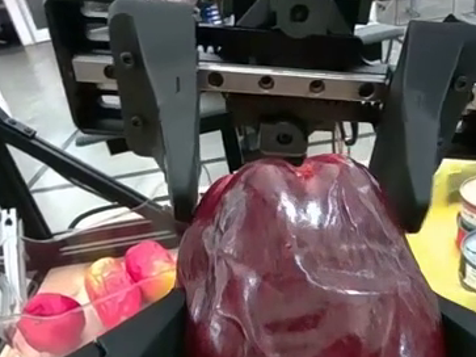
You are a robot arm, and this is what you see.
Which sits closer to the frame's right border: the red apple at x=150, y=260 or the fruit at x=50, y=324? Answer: The red apple
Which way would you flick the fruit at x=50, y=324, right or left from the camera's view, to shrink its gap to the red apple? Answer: Right
